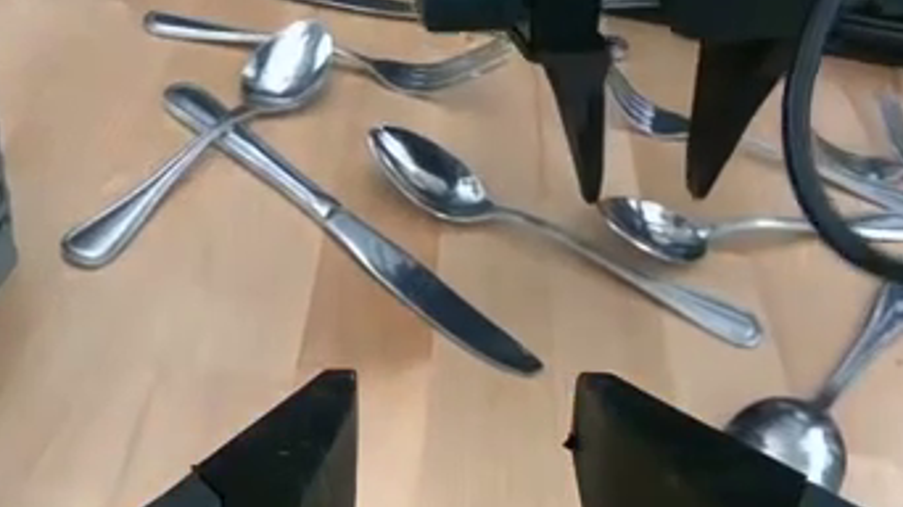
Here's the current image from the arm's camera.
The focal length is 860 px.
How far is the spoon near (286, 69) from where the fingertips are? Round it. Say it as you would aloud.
thirty-two centimetres
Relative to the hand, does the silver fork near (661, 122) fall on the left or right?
right
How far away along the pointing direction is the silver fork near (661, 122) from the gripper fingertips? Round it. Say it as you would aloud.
thirty-four centimetres
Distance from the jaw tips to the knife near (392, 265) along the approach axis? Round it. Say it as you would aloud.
twenty-two centimetres
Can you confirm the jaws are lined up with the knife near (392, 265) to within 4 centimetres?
no
